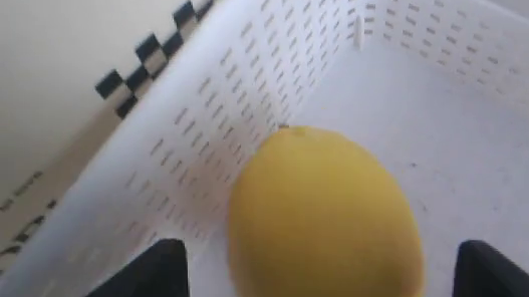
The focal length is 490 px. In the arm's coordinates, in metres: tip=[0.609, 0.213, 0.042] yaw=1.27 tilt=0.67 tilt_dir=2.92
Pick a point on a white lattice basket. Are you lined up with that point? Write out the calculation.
White lattice basket: pixel (331, 47)
Going straight down, the gripper lands at: (329, 284)
Error right in the picture ≈ 0.000 m
Error up in the picture ≈ 0.094 m
Picture right, in the arm's axes = (cos(yaw), sin(yaw)) = (cos(1.27), sin(1.27)) = (0.296, 0.955)
Picture up, in the arm's axes = (-sin(yaw), cos(yaw)) = (-0.955, 0.296)
Move = error right × picture right + error up × picture up = 0.000 × (0.296, 0.955) + 0.094 × (-0.955, 0.296) = (-0.090, 0.028) m
Goal = tip + move = (0.609, 0.213) + (-0.090, 0.028) = (0.519, 0.241) m
Distance to move = √((-0.090)² + 0.028²) = 0.094 m
Lined up (within 0.02 m)? 0.094 ≥ 0.02, so no
